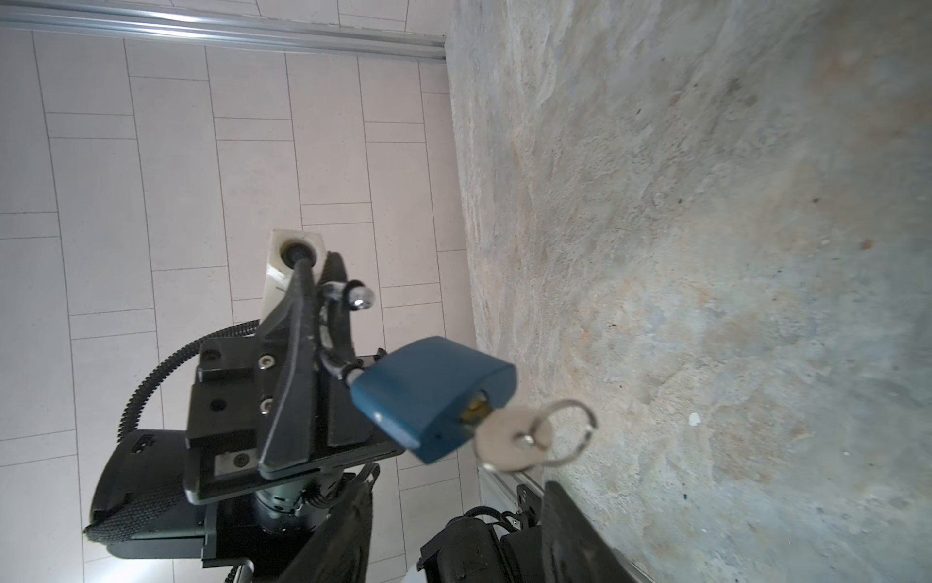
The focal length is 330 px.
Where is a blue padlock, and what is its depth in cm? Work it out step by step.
Position in the image: (419, 393)
Edge pixels: (386, 433), (473, 349)
Span in the image = √((473 − 386)² + (433 − 349)²) = 121 px
Real span ≈ 3.4 cm
Depth = focal length × real span / span in the image = 330 × 3.4 / 121 = 9.3 cm
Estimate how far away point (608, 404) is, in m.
0.282
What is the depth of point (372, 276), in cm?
64.2
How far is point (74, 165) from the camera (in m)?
0.540
